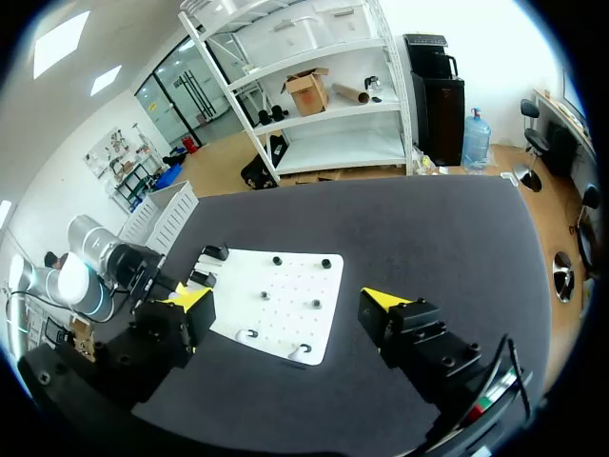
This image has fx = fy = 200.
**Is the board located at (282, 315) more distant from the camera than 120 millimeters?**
Yes

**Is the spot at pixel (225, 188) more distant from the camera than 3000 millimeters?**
No

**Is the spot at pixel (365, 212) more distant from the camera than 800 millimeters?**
No

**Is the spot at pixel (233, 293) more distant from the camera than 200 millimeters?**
Yes

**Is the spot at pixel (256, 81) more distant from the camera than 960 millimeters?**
Yes

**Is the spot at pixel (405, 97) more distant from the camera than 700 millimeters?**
Yes

